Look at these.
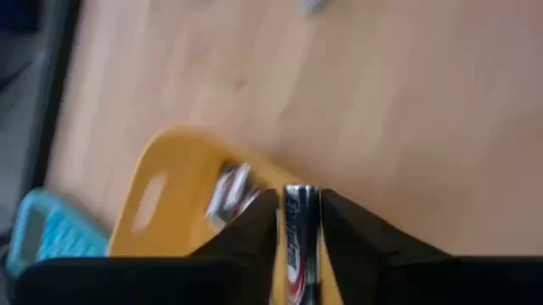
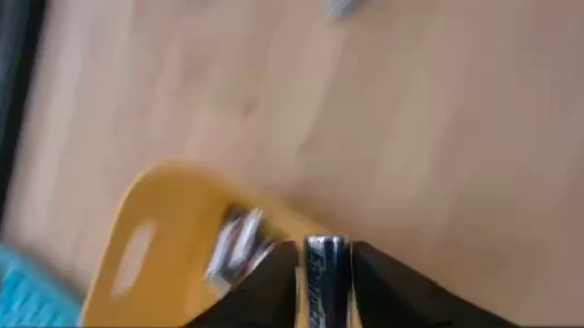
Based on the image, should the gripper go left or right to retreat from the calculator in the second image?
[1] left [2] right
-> [2]
